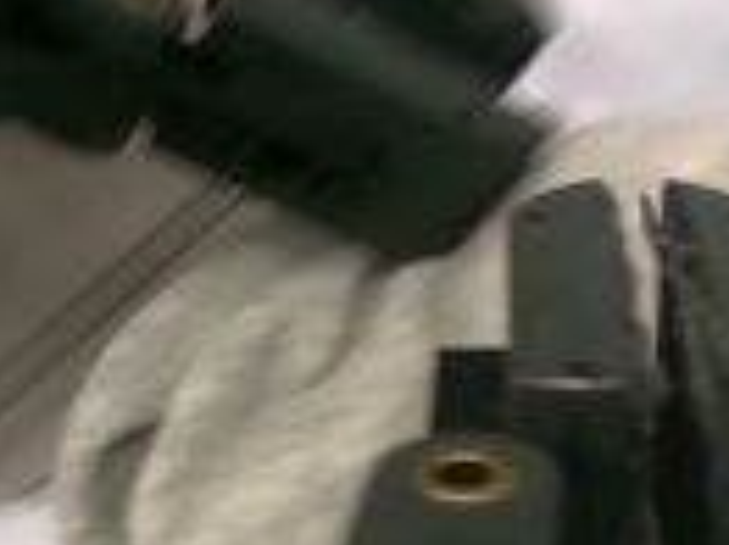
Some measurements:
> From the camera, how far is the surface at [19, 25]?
About 12.6 cm
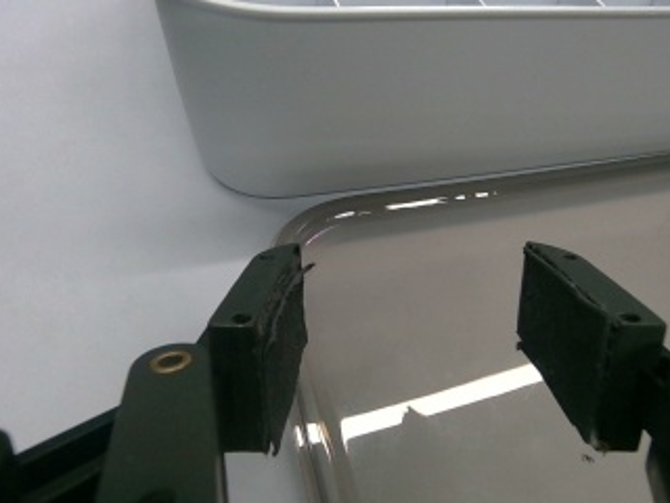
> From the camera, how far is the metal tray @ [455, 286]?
About 16.4 cm
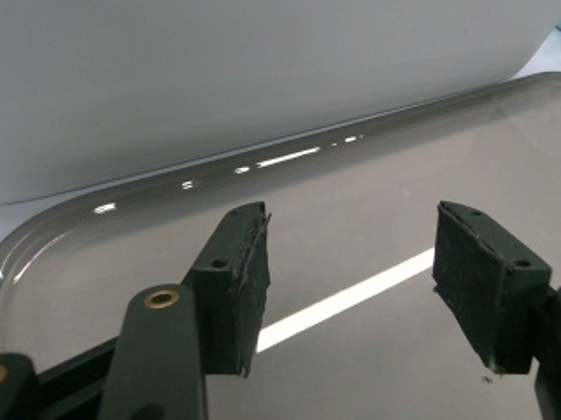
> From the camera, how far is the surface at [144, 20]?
About 10.1 cm
